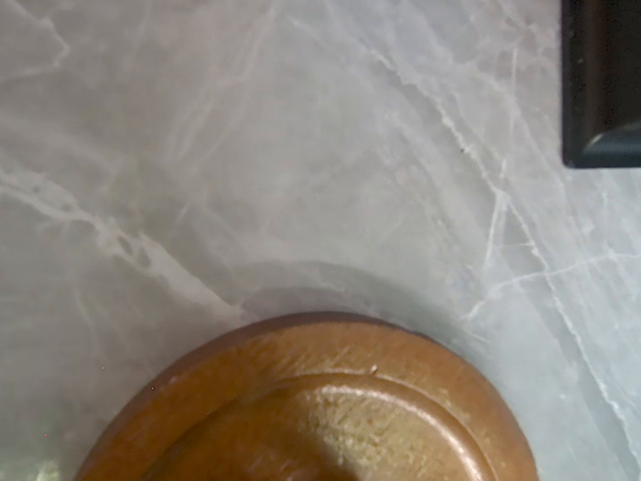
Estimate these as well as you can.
Q1. Estimate the camera's range to the surface at 111,267. (Unit: cm) A rough figure will do.
A1. approximately 9 centimeters

Q2. Estimate the camera's range to the surface at 419,91. (Unit: cm) A rough figure will do.
A2. approximately 11 centimeters

Q3. Estimate the camera's range to the brown ringed disc at 430,433. (Unit: cm) A rough figure will do.
A3. approximately 9 centimeters

Q4. Estimate the camera's range to the surface at 639,475. (Unit: cm) A rough figure will do.
A4. approximately 13 centimeters

Q5. Estimate the camera's range to the surface at 540,394. (Unit: cm) A rough figure will do.
A5. approximately 12 centimeters

Q6. Estimate the camera's range to the surface at 7,307. (Unit: cm) A rough figure will do.
A6. approximately 8 centimeters

Q7. If you stretched a string from the surface at 111,267 straight to the brown ringed disc at 430,433, how long would it be, in cm? A rough figure will do.
A7. approximately 7 centimeters

Q8. Distance of the surface at 419,91 relative to the surface at 7,307, in cm? A rough figure will do.
A8. approximately 9 centimeters

